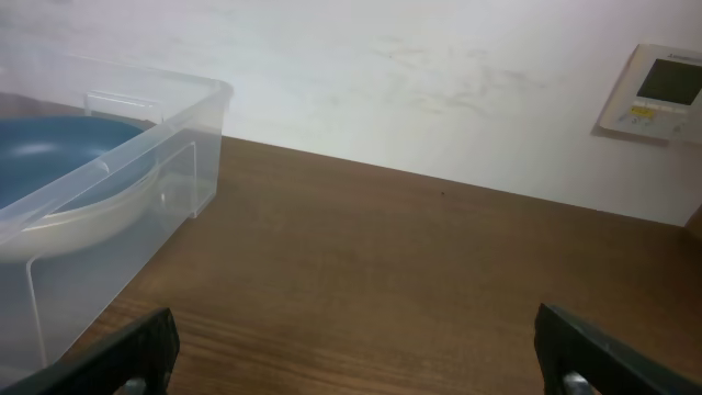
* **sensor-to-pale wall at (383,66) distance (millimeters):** 557
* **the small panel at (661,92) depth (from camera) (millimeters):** 535
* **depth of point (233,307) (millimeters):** 308
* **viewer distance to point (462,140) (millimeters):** 599
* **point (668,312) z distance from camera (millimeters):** 404
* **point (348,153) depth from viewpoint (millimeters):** 626
